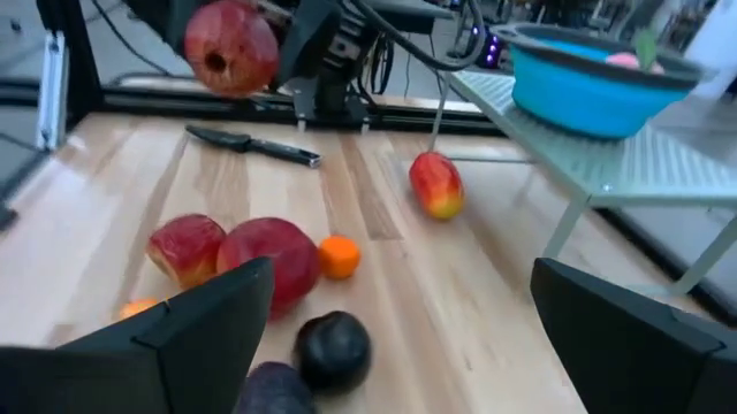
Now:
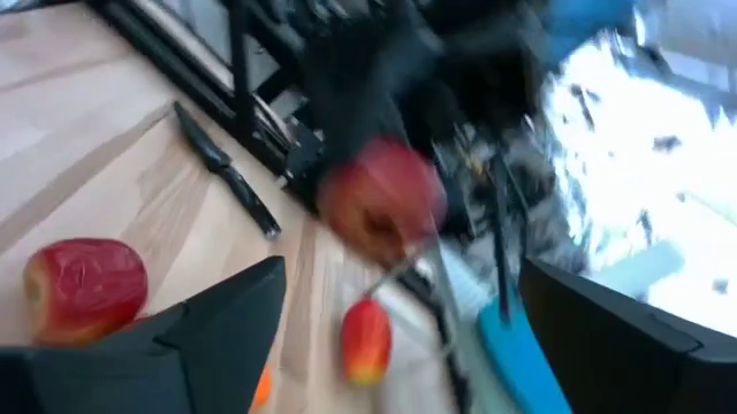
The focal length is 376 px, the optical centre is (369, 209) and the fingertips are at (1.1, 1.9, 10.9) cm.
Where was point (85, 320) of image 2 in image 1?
[195, 262]
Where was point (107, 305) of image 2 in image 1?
[200, 247]
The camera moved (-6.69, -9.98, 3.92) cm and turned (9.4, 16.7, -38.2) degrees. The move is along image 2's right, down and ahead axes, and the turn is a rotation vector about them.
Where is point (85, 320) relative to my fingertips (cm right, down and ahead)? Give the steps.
In image 1: (195, 262)
Lens distortion: small
With the camera's turn undone = (195, 262) rotated by (-9.4, -16.7, 38.2) degrees = (25, 151)
Shift in y = 151 - 320 = -169 px
Pixels from centre = 151 - 209 = -58 px
Depth = (focal length * move down - pixels from centre * move ahead) / shift = (376 * (-9.98) - (-58) * 3.92) / (-169) = (-3752.48 - (-227.36)) / (-169) = -3525.12 / (-169) = 20.9 cm
Right of the camera ≈ -16.0 cm
Down from the camera ≈ 6.2 cm
Offset = (right, down, depth) - fingertips = (-16.0, 6.2, 20.9) - (1.1, 1.9, 10.9) = (-17.1, 4.3, 10.0) cm
If I closed now, would that point be between the fingertips? no
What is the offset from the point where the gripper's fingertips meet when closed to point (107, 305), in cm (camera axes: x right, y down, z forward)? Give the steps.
In image 1: (200, 247)
Lens distortion: small
With the camera's turn undone = (200, 247) rotated by (-9.4, -16.7, 38.2) degrees = (45, 142)
Shift in y = 142 - 305 = -163 px
Pixels from centre = 142 - 209 = -67 px
Depth = (focal length * move down - pixels from centre * move ahead) / shift = (376 * (-9.98) - (-67) * 3.92) / (-163) = (-3752.48 - (-262.64)) / (-163) = -3489.84 / (-163) = 21.4 cm
Right of the camera ≈ -15.1 cm
Down from the camera ≈ 5.5 cm
Offset = (right, down, depth) - fingertips = (-15.1, 5.5, 21.4) - (1.1, 1.9, 10.9) = (-16.2, 3.6, 10.5) cm
If I closed now, would that point be between the fingertips? no
